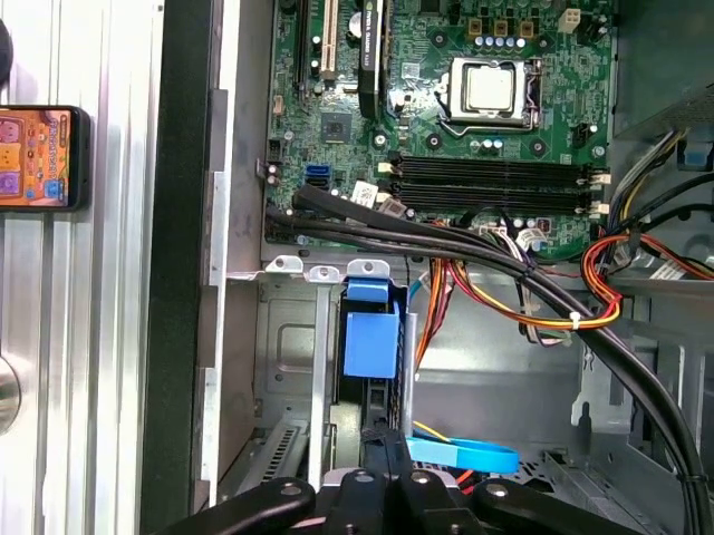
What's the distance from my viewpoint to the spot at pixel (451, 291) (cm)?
around 33.1 centimeters

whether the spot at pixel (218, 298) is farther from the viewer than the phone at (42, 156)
nope

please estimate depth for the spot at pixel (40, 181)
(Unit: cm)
around 32.9 centimeters

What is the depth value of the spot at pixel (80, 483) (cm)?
around 34.5 centimeters

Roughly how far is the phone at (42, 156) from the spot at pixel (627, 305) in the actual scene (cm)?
around 42.9 centimeters

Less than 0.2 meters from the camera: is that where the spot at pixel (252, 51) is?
nope

